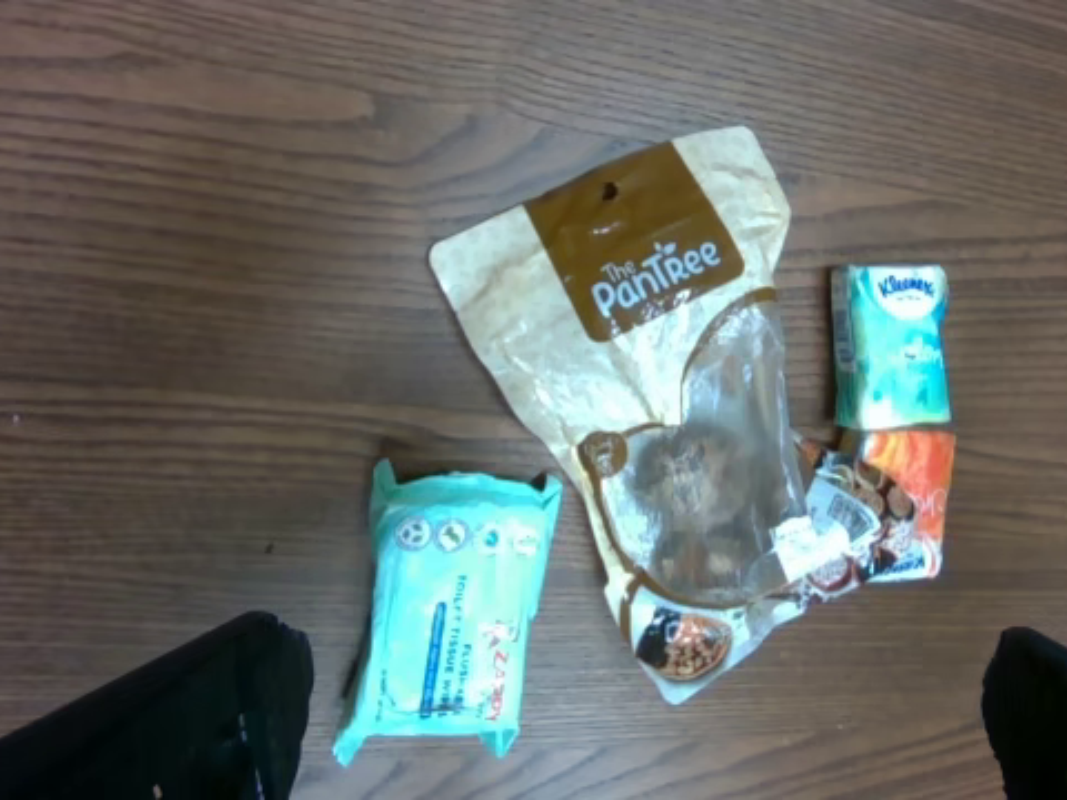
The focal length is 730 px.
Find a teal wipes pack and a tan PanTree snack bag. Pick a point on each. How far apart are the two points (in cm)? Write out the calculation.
Teal wipes pack: pixel (463, 525), depth ≈ 29.3 cm
Tan PanTree snack bag: pixel (605, 285), depth ≈ 28.5 cm
Offset across the image ≈ 11.2 cm
Depth offset = 29.3 − 28.5 = 0.8 cm
Distance = √(offset across the image² + depth offset²) = √(11.2² + 0.8²) = 11.2 cm
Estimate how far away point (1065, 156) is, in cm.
37.5
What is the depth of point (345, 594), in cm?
30.5
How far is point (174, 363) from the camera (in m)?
0.274
